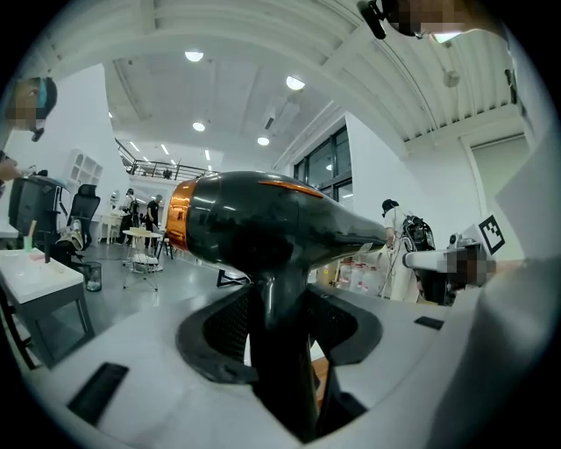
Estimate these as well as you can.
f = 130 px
Where along the depth axis is the point at column 347, row 152, counting from the camera, in m? Leave out the unit. 3.68
Can you tell me which is farther away, the point at column 291, row 110 or the point at column 283, row 160? point at column 283, row 160
Could you check which is nearer to the camera, the point at column 367, row 118 or the point at column 191, row 115? point at column 367, row 118
